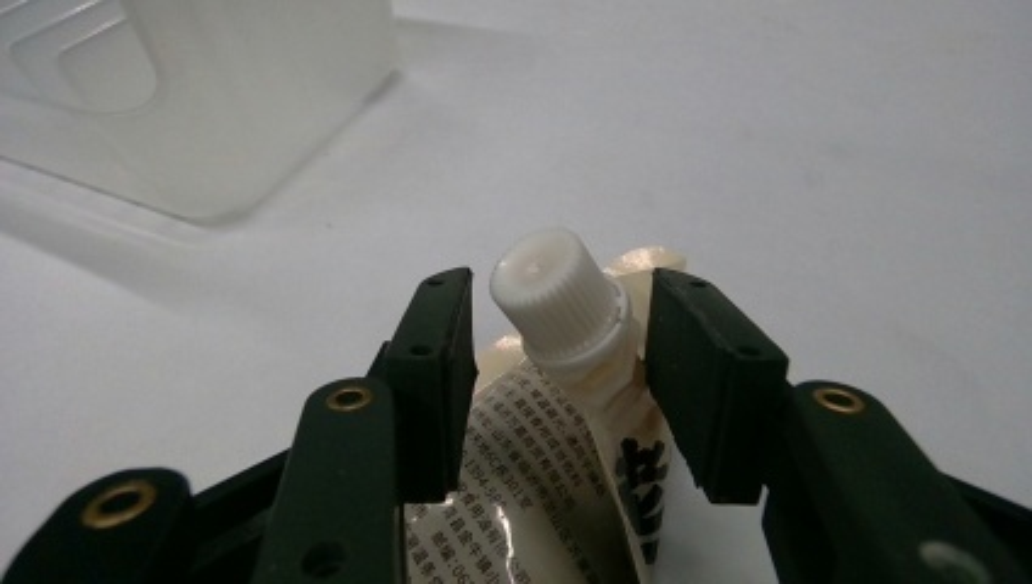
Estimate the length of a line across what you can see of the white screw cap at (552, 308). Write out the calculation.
Physical size ≈ 1.6 cm
Opposite edges: (523, 334), (597, 270)
Size in pixels = √((597 − 523)² + (334 − 270)²) = 98 px
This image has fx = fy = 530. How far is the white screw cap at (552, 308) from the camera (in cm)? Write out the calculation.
Depth = focal length × physical size / size in pixels = 530 × 1.6 / 98 = 8.7 cm
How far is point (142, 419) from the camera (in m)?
0.147
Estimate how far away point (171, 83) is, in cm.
15.1
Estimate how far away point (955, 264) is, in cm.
15.2
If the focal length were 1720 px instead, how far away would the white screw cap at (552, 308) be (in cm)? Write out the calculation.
Depth = focal length × physical size / size in pixels = 1720 × 1.6 / 98 = 28.1 cm
